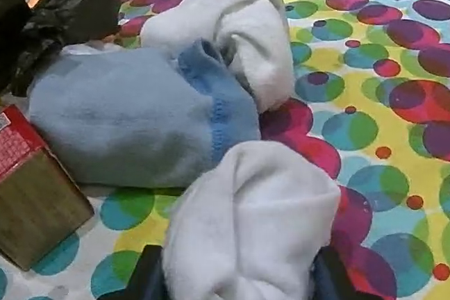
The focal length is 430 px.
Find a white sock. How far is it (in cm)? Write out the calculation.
Pixel: (248, 228)
Edges: (168, 228), (310, 270)
Span in pixels = sqrt((310 - 168)**2 + (270 - 228)**2) = 148 px
Real span ~ 3.8 cm
Distance = focal length * real span / span in pixels = 430 * 3.8 / 148 = 11.0 cm
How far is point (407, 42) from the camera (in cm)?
22.2
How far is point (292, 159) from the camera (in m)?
0.114
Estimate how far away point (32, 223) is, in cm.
15.2
